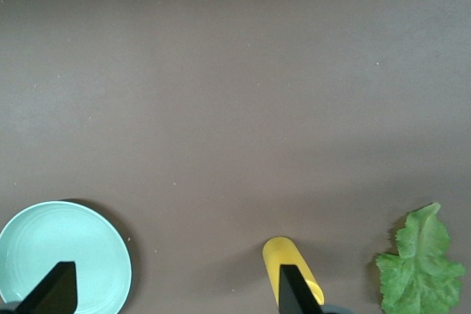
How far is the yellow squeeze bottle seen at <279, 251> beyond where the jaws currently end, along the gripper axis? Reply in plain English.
263 mm ahead.
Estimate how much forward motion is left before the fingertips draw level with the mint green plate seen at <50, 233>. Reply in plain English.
322 mm forward.
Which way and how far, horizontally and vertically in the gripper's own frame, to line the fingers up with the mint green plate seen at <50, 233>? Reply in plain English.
It's 207 mm left and 103 mm down in the gripper's frame.
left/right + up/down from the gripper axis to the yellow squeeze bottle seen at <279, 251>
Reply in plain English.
Go 110 mm right and 105 mm down.
